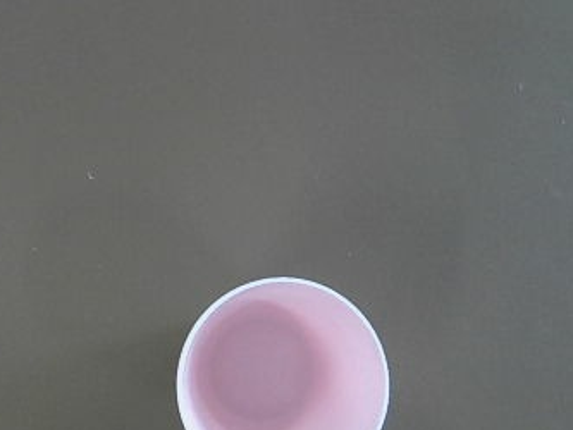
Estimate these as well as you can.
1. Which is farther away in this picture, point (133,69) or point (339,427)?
Point (133,69).
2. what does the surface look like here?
it's a plain, dark grey surface with a few tiny light specks on it.
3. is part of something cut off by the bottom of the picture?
yes, the lower edge of the round container is out of frame.
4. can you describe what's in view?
the camera is looking down at a mostly bare grey surface. a round pink cup with a pale rim sits at the bottom, partly cut off by the edge of the photo. nothing else is around it apart from a few small specks.
